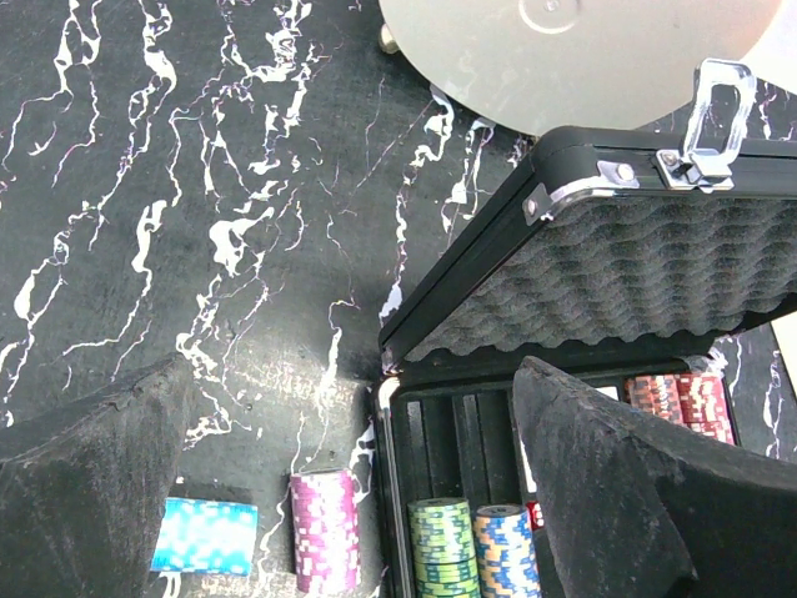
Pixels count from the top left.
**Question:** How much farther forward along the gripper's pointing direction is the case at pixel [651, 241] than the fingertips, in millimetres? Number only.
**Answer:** 100

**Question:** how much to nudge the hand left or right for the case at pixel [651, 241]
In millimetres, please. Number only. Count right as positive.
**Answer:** +138

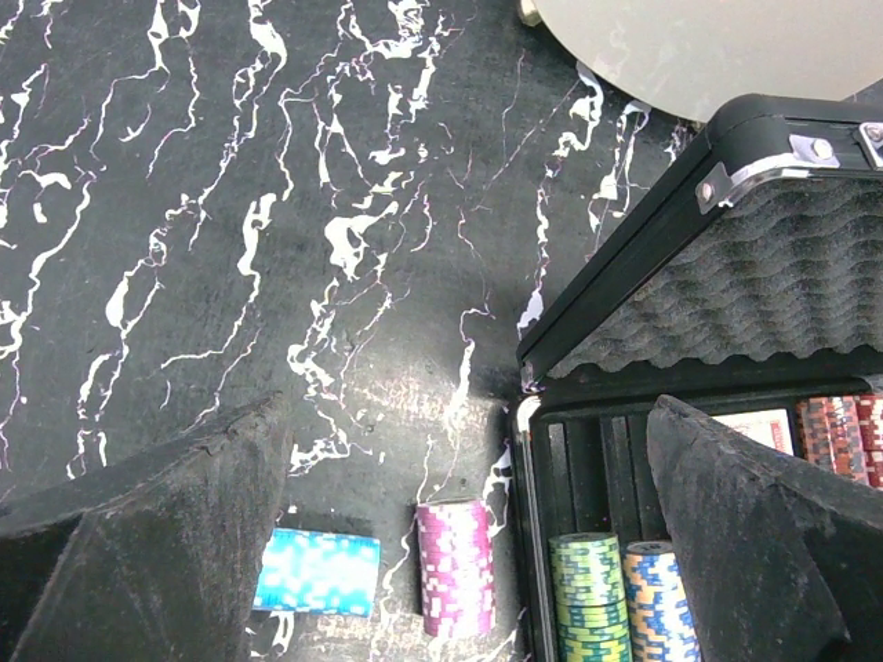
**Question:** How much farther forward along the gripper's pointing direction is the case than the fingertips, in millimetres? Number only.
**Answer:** 100

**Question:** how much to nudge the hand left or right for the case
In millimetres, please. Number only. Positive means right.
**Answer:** +149

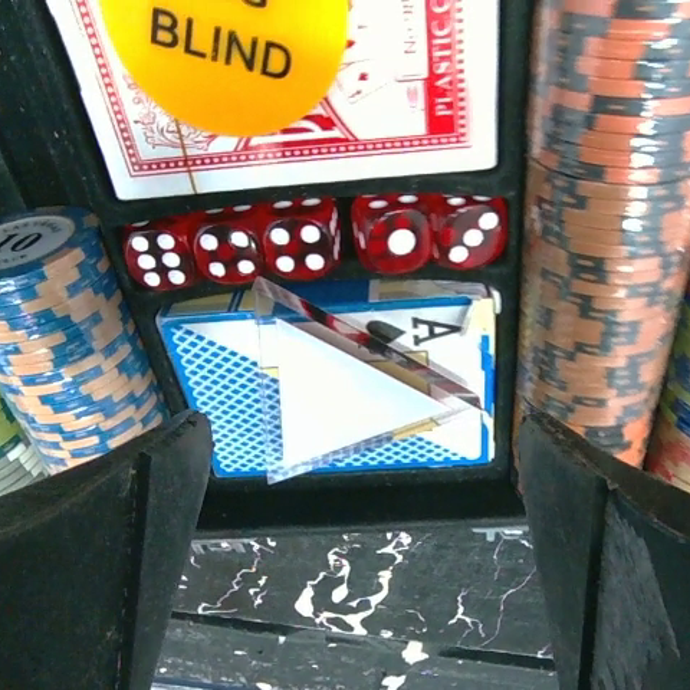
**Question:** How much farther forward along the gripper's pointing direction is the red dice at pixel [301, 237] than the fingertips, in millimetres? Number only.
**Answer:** 37

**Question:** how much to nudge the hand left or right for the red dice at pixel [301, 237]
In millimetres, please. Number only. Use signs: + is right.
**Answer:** -14

